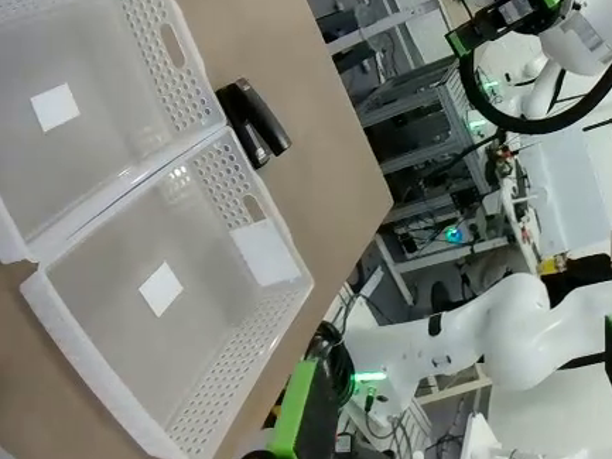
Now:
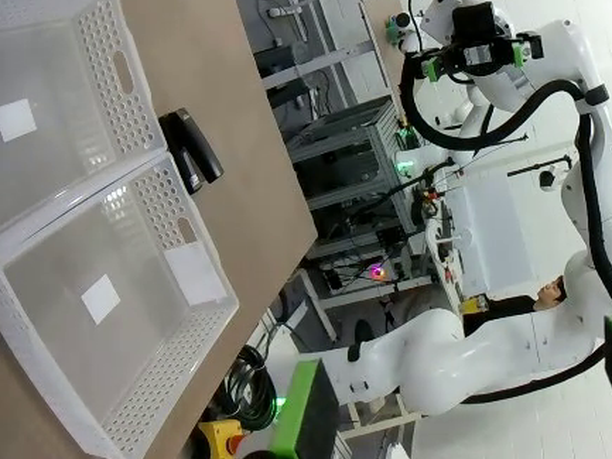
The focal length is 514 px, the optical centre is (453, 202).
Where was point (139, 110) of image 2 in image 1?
[192, 84]
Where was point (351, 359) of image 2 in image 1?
[432, 332]
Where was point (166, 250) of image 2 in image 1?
[232, 230]
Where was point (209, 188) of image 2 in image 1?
[277, 161]
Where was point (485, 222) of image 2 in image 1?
[561, 179]
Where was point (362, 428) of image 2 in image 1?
[439, 393]
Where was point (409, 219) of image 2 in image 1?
[483, 179]
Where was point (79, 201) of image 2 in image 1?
[132, 186]
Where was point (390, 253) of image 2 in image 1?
[465, 214]
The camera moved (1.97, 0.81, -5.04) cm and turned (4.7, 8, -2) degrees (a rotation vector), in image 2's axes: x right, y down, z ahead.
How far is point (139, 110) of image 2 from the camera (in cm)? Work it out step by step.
Match in image 1: (192, 84)
Lens distortion: too large to triangulate
Estimated depth ~ 50.6 cm
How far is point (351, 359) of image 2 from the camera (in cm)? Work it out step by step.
Match in image 1: (432, 332)
Lens distortion: too large to triangulate
Estimated depth ~ 90.1 cm
